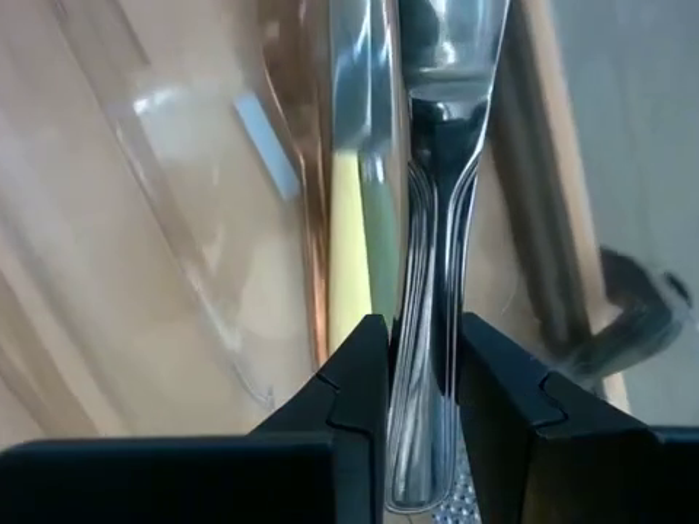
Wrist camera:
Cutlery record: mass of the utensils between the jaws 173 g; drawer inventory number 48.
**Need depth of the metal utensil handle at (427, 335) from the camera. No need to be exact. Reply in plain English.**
The depth is 10 centimetres.

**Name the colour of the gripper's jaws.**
Black

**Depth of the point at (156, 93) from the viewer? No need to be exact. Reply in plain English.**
Around 19 centimetres.

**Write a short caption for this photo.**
Gripper reaching into a cutlery drawer

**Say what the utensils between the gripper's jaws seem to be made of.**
Shiny metal

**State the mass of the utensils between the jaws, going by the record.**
The utensils between the jaws have a mass of 173 g.

